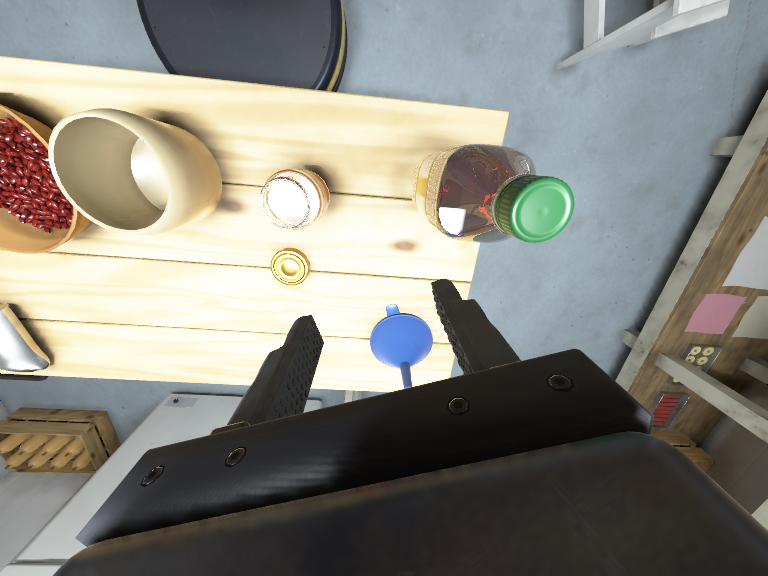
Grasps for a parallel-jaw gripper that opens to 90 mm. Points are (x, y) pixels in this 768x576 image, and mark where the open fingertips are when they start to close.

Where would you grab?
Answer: [[285, 163], [307, 232]]

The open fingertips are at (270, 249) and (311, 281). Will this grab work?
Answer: Yes

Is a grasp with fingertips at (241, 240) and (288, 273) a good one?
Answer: No

